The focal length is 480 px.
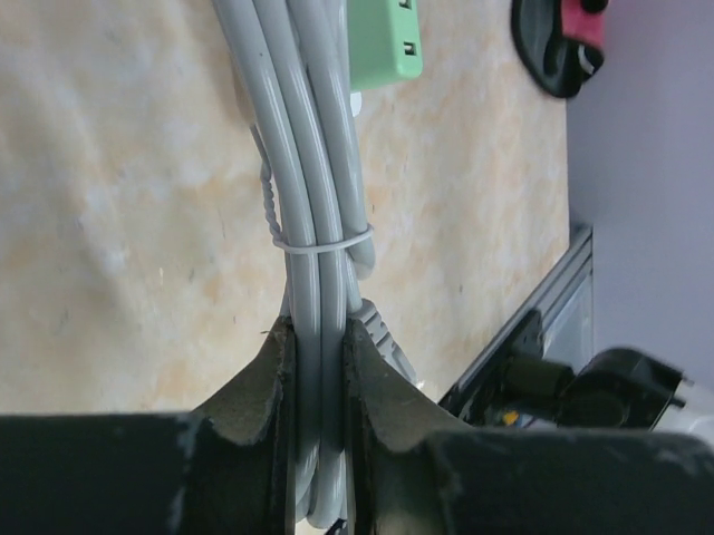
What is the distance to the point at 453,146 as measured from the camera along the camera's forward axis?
1.331 feet

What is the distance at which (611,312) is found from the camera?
775 mm

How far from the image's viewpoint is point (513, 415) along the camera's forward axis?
52.2 centimetres

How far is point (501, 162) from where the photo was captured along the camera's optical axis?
1.570 feet

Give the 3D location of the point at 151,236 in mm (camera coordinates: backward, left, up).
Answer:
(-213, 94, 14)

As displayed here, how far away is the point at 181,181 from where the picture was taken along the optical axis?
22.1cm

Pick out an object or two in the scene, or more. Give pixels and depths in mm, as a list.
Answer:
- green plug (385, 41): 189 mm

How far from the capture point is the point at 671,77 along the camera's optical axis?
0.594m

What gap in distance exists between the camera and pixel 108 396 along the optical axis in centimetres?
20.6

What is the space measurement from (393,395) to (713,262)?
2.402 feet

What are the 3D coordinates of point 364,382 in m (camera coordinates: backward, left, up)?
(-0.095, -0.001, -0.023)

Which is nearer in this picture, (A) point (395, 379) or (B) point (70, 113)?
(A) point (395, 379)

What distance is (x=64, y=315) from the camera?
0.616 feet

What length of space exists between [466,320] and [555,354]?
0.267 metres

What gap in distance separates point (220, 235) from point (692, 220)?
65.1 cm

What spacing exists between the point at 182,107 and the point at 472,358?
1.209ft

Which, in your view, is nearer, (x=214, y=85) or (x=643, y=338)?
(x=214, y=85)
